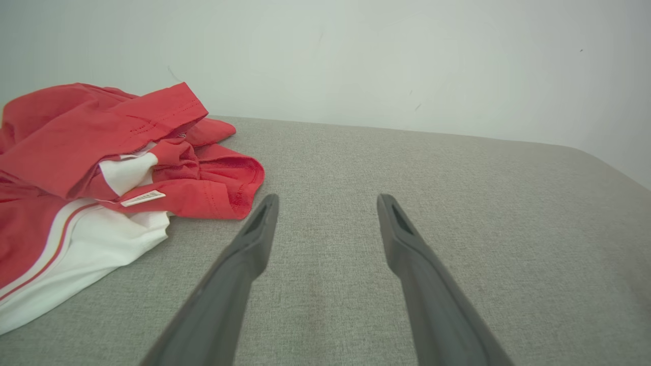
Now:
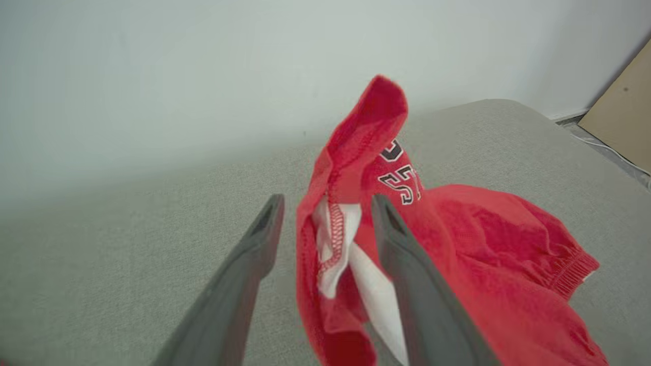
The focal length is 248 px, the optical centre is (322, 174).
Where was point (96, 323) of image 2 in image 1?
[283, 152]
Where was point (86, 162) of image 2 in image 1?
[247, 101]
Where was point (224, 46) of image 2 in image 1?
[369, 47]
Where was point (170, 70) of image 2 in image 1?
[330, 54]
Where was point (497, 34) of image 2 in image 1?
[568, 93]
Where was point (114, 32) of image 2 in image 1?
[312, 20]
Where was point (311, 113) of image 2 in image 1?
[405, 115]
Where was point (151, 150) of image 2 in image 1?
[290, 107]
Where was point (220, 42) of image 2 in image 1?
[368, 44]
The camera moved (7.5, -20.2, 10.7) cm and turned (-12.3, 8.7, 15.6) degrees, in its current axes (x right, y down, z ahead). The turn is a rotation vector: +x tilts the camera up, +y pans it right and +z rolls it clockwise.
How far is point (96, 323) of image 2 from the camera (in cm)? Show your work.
In image 1: (283, 152)
Lens distortion: too large to triangulate
Depth by eye ≈ 19.8 cm
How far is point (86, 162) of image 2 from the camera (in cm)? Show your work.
In image 1: (247, 101)
Lens distortion: too large to triangulate
Depth by eye ≈ 39.3 cm
